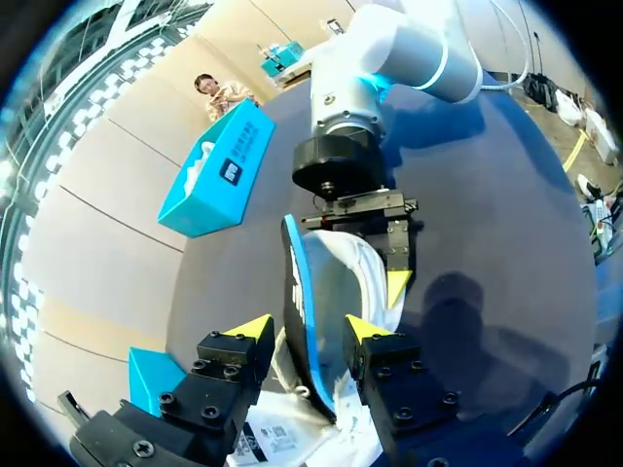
<question>Is pixel (350, 333) farther from the camera than pixel (139, 201)? True or false?</question>
<answer>False.</answer>
<question>What distance is pixel (192, 244) from the camera at, in centimeters? No need to be exact. Digits only.</question>
<answer>59</answer>
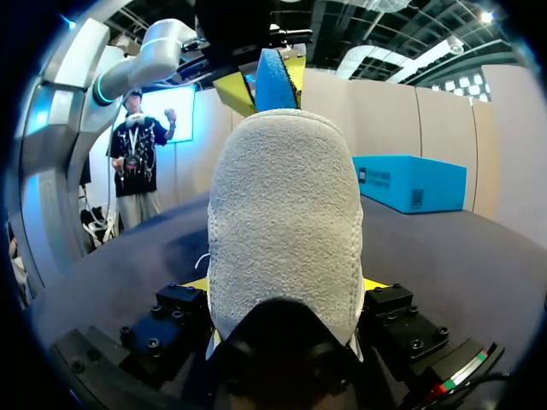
<question>Is pixel (344, 213) farther from the camera than pixel (376, 108)? True or false?</question>
<answer>False.</answer>
<question>What distance is pixel (188, 94) from the camera at, in centimeters? No need to be exact. Digits only.</question>
<answer>147</answer>
